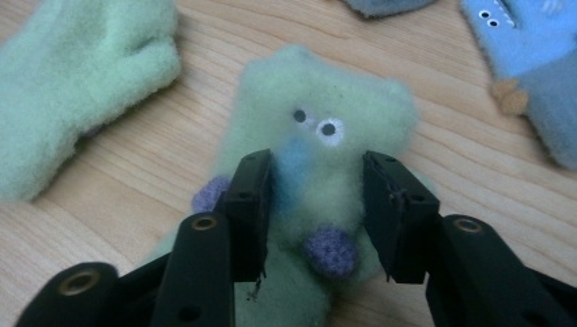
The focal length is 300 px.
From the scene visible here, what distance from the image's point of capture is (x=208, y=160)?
0.127 m

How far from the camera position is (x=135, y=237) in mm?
113

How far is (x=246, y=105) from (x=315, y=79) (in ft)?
0.078

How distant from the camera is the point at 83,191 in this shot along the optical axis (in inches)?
4.80

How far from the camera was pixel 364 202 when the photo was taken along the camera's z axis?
91 mm

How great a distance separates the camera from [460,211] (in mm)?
114

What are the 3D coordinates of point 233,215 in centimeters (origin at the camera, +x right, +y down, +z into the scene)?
(-1.3, 1.2, 6.9)

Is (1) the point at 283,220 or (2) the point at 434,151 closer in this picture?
(1) the point at 283,220

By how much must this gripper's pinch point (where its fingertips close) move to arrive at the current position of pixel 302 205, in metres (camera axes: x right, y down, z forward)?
(-0.004, 0.006, -0.022)

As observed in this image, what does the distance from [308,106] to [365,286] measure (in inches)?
2.48

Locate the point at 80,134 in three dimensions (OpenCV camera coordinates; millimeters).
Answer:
(-84, -12, 119)

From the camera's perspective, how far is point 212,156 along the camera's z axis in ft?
0.418

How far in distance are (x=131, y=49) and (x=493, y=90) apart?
0.165 metres

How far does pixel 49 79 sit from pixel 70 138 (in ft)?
0.087

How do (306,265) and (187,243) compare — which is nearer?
(187,243)

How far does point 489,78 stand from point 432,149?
51mm

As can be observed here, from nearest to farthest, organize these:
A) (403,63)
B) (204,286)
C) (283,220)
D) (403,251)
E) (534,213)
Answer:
1. (204,286)
2. (403,251)
3. (283,220)
4. (534,213)
5. (403,63)

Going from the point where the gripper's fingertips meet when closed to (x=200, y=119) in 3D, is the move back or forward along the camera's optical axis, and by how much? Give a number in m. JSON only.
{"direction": "forward", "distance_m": 0.023}

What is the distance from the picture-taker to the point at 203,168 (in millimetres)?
125

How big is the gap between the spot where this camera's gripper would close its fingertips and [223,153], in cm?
3.5

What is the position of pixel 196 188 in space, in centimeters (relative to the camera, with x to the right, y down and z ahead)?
(-3.7, 1.0, 12.1)

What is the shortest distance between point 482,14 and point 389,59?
54 millimetres

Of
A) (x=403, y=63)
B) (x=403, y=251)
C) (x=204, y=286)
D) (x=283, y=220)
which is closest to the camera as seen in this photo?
(x=204, y=286)

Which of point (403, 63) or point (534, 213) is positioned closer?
point (534, 213)

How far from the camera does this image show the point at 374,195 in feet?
0.273

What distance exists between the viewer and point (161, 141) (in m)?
0.131

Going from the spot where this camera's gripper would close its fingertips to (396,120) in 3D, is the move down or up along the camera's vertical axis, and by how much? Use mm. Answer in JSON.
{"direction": "up", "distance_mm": 19}
